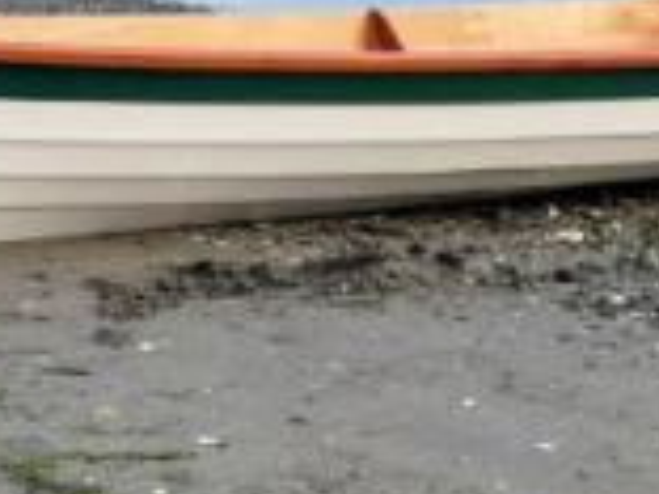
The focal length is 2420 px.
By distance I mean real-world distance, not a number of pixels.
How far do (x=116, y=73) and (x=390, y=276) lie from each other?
4.82 ft

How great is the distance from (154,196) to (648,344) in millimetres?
2682

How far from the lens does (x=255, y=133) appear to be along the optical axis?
11.1 meters

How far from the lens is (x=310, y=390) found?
29.7 feet

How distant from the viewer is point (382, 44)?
12828 millimetres

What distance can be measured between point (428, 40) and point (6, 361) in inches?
172

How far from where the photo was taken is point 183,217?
11.5 m

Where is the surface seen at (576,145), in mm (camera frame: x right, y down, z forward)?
(1207, -498, 11846)

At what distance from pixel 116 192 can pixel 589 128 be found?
2.33m

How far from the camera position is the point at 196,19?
1262cm

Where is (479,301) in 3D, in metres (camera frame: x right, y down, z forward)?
(0.64, 0.23, 10.33)

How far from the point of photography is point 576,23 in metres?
13.8

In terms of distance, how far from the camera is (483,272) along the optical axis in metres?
10.8

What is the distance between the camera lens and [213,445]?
8.36 meters

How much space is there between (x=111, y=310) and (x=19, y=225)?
116cm

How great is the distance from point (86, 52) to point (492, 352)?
89.5 inches

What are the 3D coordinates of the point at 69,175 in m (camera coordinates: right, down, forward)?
(-1.13, -0.32, 10.92)

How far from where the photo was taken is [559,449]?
8.36m
